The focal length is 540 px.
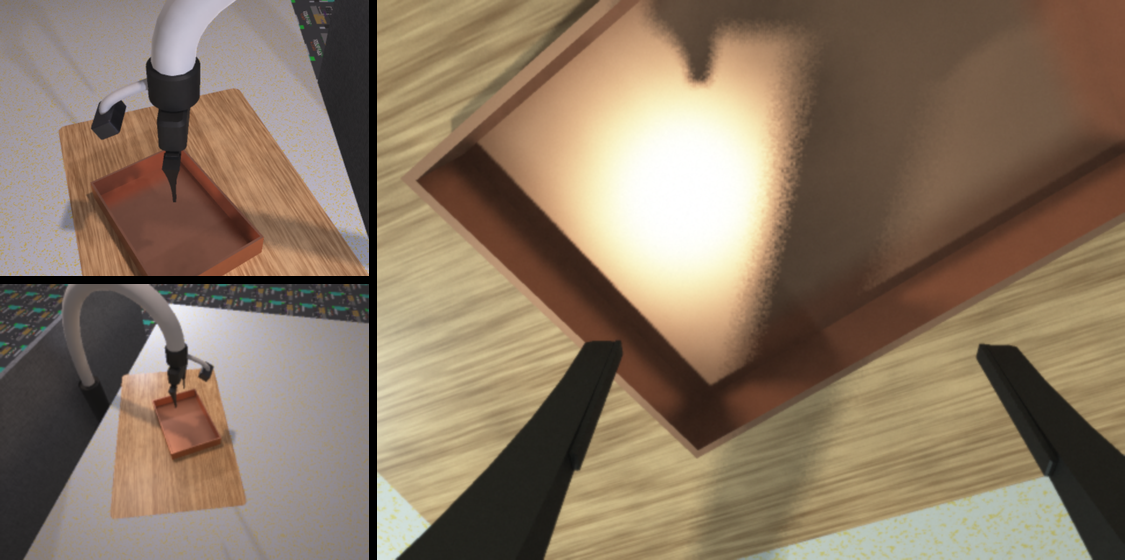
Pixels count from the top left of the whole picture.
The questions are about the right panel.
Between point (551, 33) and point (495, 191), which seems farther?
point (495, 191)

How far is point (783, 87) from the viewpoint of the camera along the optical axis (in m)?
0.23

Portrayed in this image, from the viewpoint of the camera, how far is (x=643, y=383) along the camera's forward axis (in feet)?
0.86

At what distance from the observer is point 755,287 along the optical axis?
27.1cm

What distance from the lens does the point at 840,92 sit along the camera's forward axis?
22.8 cm

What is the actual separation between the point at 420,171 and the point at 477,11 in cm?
7.0

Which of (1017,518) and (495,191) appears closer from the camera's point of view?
(495,191)

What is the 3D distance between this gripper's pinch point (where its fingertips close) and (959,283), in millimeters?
141

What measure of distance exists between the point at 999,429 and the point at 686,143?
0.812ft

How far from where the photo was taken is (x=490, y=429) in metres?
0.32

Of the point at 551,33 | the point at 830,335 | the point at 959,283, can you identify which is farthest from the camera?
the point at 830,335

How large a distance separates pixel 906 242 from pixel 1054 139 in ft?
0.25

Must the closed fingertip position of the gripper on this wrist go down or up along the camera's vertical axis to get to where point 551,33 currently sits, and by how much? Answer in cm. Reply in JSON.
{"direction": "up", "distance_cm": 11.7}

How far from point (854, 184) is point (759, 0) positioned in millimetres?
87

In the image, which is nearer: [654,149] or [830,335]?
[654,149]

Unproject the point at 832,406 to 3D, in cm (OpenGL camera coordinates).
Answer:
(4.8, -7.4, -31.2)

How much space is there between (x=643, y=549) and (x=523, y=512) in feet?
1.06

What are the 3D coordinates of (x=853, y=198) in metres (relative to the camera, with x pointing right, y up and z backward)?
(0.048, 0.038, -0.250)

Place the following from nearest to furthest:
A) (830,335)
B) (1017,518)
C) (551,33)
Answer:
1. (551,33)
2. (830,335)
3. (1017,518)

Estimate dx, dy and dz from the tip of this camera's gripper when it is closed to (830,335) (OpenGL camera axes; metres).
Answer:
(0.029, -0.012, -0.145)

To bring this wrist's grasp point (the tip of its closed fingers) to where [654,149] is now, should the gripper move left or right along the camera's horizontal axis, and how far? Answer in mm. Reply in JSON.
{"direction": "left", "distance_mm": 54}

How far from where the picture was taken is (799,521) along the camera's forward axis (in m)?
0.36

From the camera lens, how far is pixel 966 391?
308mm

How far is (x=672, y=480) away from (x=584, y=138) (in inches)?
8.48

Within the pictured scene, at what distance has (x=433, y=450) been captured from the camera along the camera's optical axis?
12.73 inches

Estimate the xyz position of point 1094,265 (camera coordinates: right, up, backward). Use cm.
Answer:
(17.4, 0.7, -27.1)

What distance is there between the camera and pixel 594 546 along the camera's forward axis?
366 mm
